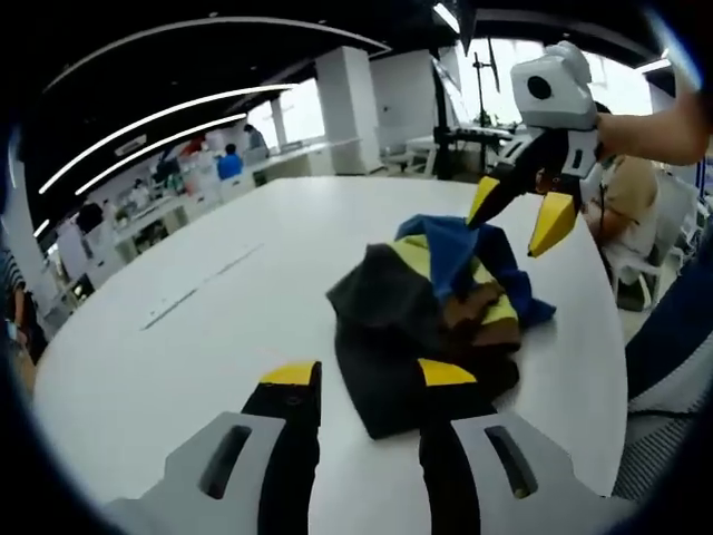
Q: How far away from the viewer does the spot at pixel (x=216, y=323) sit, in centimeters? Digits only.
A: 25
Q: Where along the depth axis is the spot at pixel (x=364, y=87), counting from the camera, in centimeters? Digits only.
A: 351
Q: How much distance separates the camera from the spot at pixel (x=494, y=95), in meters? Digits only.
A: 2.77
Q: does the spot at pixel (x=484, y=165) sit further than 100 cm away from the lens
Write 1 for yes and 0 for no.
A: 1
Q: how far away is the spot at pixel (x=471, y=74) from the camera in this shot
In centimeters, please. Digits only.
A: 288
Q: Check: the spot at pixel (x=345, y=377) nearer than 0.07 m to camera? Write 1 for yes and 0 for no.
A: 0
